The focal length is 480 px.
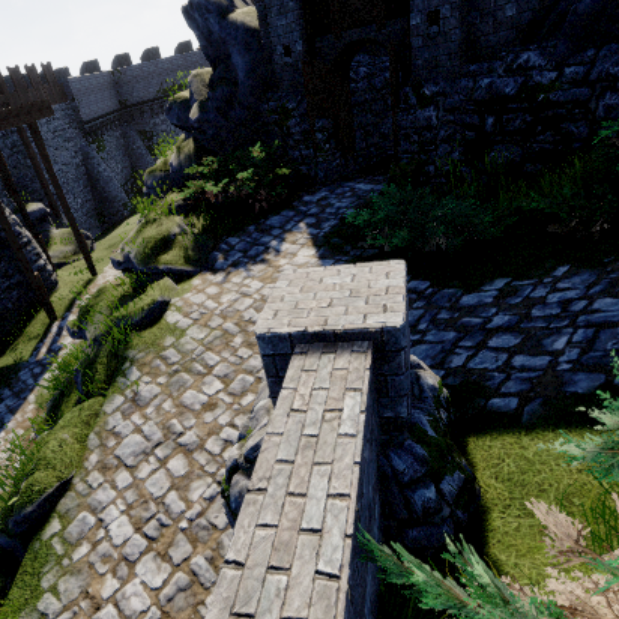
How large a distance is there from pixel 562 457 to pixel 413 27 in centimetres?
867

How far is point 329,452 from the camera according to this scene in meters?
2.28

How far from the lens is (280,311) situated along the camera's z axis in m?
3.44

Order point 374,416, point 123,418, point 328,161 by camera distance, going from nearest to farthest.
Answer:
point 374,416
point 123,418
point 328,161

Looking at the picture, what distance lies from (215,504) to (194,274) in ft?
19.0

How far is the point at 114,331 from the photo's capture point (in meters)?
7.98

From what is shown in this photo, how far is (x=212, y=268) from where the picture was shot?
1013 cm

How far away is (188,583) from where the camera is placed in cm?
477

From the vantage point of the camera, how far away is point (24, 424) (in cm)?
1017

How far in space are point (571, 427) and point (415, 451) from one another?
128cm

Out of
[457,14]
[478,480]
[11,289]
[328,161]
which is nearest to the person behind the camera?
[478,480]

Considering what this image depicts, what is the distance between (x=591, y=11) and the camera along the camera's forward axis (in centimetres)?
792

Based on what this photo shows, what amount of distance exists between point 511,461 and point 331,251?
5.95m

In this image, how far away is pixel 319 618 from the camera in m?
1.59

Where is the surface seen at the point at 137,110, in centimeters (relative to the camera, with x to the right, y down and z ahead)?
(-1437, -1624, 4022)

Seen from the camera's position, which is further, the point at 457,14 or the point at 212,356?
the point at 457,14

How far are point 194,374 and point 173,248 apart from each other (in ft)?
14.5

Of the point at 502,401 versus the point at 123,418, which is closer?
the point at 502,401

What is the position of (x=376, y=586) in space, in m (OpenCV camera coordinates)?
(0.38, 1.59, 2.66)

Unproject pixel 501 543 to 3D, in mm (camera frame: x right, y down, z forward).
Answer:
(1275, 1583, 3239)

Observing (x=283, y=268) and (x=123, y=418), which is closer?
(x=123, y=418)

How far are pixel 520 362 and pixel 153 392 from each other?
5.01 metres

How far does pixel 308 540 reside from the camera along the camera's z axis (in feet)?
6.13
